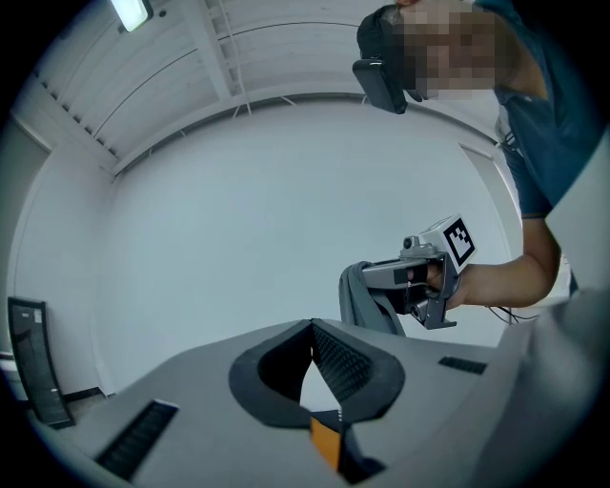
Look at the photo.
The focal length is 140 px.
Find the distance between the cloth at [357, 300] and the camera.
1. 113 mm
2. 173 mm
2.
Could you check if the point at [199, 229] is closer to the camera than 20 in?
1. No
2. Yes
1.
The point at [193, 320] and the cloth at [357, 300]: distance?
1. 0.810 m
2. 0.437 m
1.
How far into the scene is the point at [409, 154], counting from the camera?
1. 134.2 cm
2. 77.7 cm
2.
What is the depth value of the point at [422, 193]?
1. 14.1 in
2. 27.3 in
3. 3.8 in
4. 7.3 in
2.
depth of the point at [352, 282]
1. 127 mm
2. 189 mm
2.
